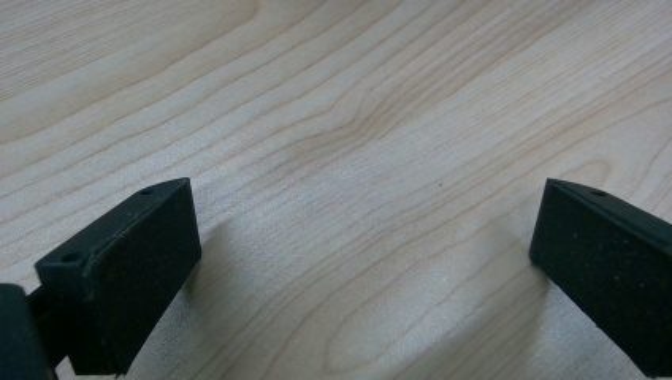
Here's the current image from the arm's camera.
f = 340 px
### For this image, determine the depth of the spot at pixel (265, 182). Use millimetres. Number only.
103

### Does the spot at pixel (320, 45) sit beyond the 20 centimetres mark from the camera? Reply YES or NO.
NO

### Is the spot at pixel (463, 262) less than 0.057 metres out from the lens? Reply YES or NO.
NO

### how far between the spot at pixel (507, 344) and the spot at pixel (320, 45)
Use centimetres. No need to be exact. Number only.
11

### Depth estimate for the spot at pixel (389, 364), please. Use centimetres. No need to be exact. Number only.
8

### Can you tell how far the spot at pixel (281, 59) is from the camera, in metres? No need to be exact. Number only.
0.12

